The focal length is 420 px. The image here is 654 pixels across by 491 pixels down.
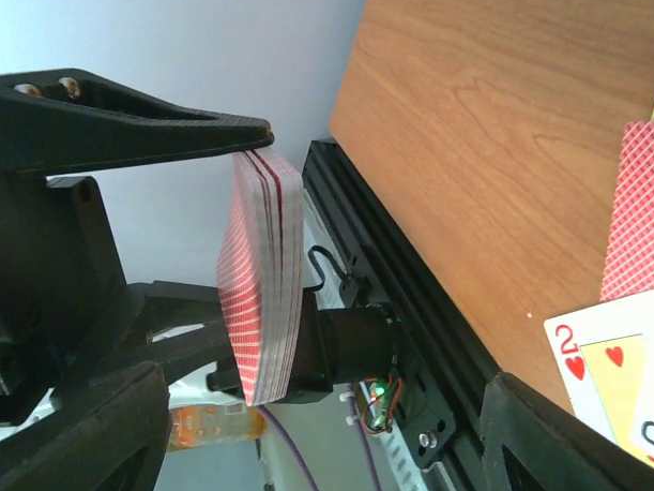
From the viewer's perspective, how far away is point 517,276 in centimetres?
25.0

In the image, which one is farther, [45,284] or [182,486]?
[182,486]

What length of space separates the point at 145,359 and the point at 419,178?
263mm

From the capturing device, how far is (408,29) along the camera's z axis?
0.36 metres

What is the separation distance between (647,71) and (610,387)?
14.7 cm

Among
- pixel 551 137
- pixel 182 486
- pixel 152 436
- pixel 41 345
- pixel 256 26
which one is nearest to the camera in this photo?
pixel 152 436

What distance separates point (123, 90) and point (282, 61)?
389 mm

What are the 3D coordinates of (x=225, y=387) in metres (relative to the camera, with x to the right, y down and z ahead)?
(-0.068, 0.095, 0.282)

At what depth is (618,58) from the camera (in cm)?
20.0

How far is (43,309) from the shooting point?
0.429ft

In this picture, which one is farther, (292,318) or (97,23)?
(97,23)

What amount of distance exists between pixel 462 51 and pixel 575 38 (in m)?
0.09

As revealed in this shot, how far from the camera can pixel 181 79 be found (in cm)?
46.9

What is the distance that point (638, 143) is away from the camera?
0.17m

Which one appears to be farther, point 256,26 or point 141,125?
point 256,26

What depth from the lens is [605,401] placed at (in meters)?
0.20

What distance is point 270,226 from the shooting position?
95mm

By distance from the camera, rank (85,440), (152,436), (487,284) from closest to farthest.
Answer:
(85,440) < (152,436) < (487,284)

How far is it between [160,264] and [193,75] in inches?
11.70

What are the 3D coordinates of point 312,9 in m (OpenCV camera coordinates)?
(-0.017, -0.263, 0.462)

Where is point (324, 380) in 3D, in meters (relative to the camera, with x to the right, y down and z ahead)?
(-0.002, 0.100, 0.312)

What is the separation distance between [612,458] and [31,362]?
151mm

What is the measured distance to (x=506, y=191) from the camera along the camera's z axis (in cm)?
26.0
